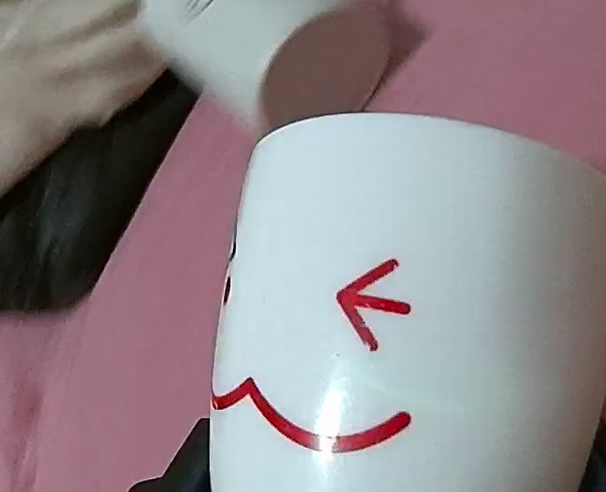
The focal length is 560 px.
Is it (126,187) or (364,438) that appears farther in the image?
(126,187)

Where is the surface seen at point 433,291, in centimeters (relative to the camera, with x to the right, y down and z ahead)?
(1.7, 0.6, 7.2)

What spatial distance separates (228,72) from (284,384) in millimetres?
187

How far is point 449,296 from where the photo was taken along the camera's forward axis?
0.236 ft

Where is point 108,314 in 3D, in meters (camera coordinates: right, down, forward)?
(-0.121, 0.040, 0.330)

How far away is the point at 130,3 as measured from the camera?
322mm

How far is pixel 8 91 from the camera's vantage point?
1.024 ft

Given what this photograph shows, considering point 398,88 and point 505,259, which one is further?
point 398,88

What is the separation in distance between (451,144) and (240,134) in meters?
0.256

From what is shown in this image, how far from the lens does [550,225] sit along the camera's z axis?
0.074 meters

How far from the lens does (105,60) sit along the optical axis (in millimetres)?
330

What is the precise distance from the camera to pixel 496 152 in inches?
2.93

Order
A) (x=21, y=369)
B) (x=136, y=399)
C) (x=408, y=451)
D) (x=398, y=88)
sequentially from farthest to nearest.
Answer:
(x=21, y=369) → (x=136, y=399) → (x=398, y=88) → (x=408, y=451)

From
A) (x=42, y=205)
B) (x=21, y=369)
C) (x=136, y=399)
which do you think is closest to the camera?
(x=136, y=399)

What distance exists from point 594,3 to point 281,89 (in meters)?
0.146

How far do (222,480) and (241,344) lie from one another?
0.023m

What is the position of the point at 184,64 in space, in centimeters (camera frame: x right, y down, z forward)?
(-6.2, -9.1, 27.1)

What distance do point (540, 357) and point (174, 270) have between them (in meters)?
0.253

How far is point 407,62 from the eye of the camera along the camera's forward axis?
26.2cm

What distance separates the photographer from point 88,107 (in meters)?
0.340

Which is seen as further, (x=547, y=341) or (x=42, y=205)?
(x=42, y=205)

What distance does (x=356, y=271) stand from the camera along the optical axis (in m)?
0.076

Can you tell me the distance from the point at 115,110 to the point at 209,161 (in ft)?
0.273
